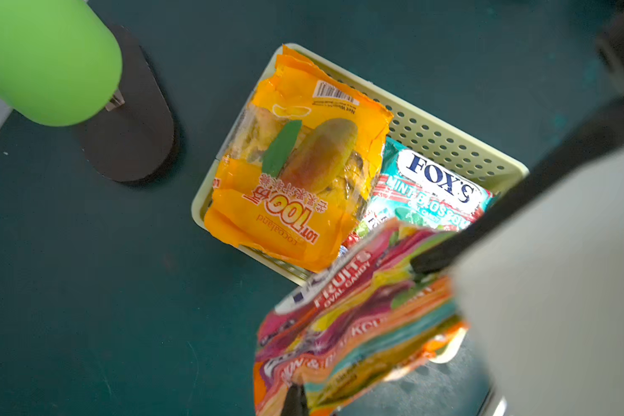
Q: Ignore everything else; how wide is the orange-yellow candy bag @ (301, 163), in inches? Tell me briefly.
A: Edge to edge, the orange-yellow candy bag @ (301, 163) spans 5.4 inches.
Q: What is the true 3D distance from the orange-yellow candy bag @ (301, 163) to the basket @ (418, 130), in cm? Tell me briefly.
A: The distance separating the orange-yellow candy bag @ (301, 163) and the basket @ (418, 130) is roughly 14.7 centimeters.
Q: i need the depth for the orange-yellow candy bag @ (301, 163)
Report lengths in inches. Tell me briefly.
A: Along the camera's viewing axis, the orange-yellow candy bag @ (301, 163) is 10.0 inches out.
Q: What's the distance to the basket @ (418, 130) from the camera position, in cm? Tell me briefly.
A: In camera coordinates, the basket @ (418, 130) has a depth of 30.9 centimeters.
